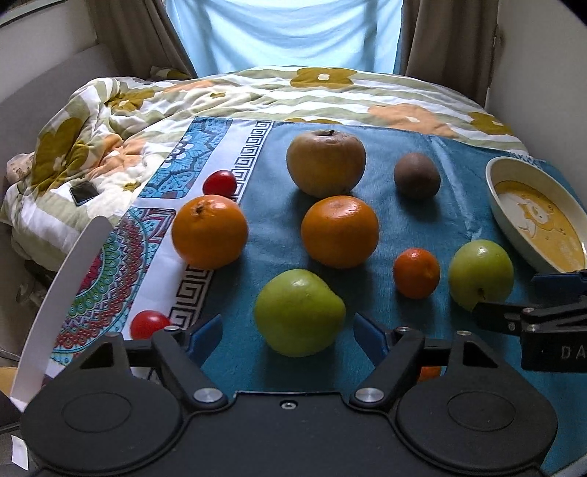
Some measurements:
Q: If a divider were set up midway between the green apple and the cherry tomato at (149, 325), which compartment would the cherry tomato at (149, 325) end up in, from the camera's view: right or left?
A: Left
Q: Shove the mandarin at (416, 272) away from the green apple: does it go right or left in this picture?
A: Right
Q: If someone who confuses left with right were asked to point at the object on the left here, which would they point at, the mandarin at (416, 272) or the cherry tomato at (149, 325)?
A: The mandarin
